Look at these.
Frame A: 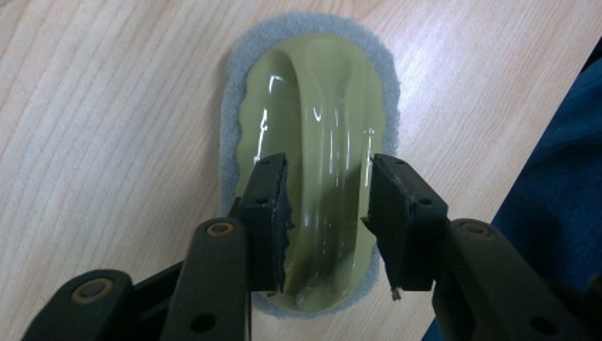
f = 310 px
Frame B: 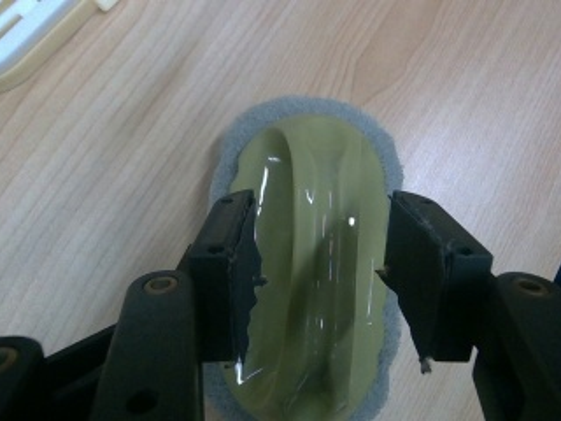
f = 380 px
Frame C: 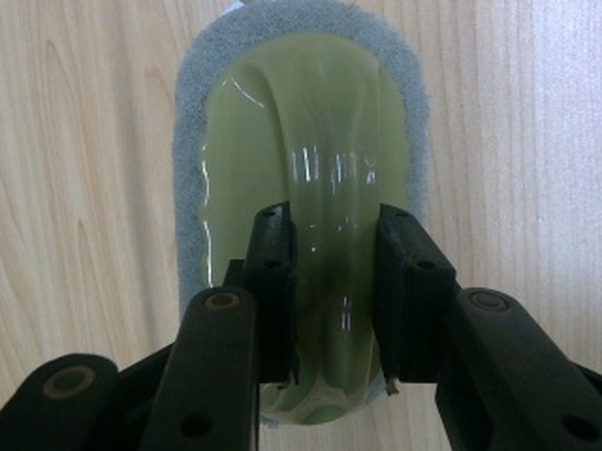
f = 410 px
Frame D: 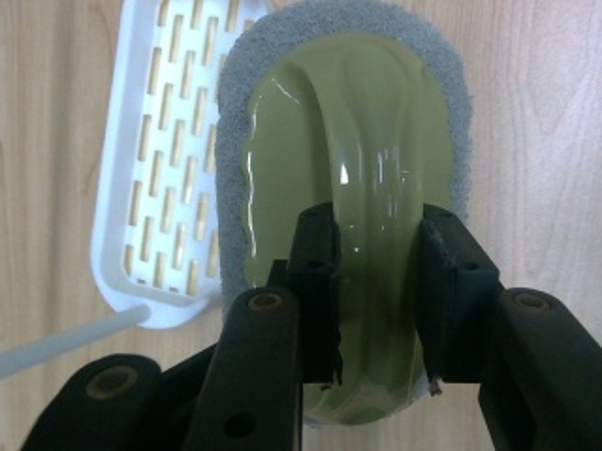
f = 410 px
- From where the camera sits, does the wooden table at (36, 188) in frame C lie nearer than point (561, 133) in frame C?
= no
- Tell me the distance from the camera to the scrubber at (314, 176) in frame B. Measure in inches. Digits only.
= 5.1
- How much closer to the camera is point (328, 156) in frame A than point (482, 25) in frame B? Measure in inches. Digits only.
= 3.7
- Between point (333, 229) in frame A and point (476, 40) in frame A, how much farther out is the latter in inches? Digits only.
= 2.3
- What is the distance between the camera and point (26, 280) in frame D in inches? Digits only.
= 9.4
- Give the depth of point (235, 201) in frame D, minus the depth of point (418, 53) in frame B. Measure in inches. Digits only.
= -2.2
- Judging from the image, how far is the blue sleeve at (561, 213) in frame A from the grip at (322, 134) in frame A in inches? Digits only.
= 7.7
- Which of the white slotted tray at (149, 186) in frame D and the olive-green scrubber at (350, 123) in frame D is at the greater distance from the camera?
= white slotted tray
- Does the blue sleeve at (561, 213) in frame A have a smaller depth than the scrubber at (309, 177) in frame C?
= no
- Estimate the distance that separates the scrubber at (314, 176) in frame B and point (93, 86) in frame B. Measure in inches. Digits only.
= 4.5
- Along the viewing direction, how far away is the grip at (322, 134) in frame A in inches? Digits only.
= 3.9
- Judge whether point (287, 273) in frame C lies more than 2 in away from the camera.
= yes
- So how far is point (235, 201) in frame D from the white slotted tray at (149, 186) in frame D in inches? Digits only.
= 3.3
